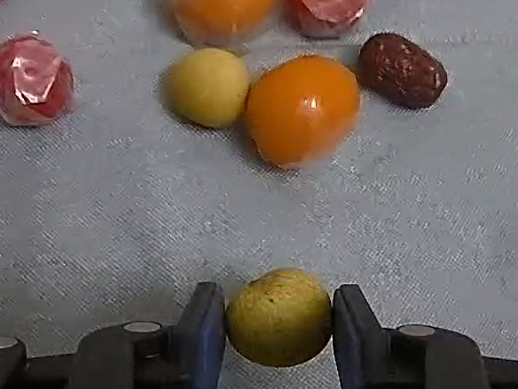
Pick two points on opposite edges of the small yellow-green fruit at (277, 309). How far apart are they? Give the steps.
Physical size ≈ 2.1 cm
Opposite edges: (275, 270), (282, 366)
Apparent size = √((282 - 275)² + (366 - 270)²) = 96 px
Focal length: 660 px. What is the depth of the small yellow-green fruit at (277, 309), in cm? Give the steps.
Depth = focal length × physical size / apparent size = 660 × 2.1 / 96 = 14.4 cm
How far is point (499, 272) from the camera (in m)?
0.22
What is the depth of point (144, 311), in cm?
19.9
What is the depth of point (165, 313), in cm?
20.0
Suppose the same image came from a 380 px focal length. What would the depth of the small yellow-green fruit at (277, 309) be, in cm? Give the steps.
Depth = focal length × physical size / apparent size = 380 × 2.1 / 96 = 8.3 cm
